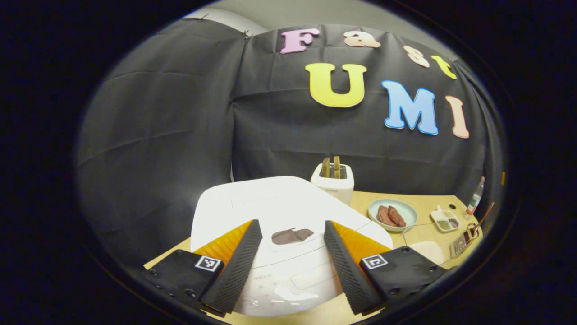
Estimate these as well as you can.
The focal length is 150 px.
Camera-to-spot at (261, 140) range? Tell me briefly. 85.1 cm.
How far from the camera would you say the spot at (354, 207) is? Tell me briefly. About 51.8 cm from the camera.
Is the distance from the camera to the spot at (352, 160) smaller than the distance from the camera to the spot at (403, 225)? nope
Okay, the spot at (190, 117) versus the spot at (255, 178): which one's closer to the camera? Answer in a sentence. I'd say the spot at (190, 117).
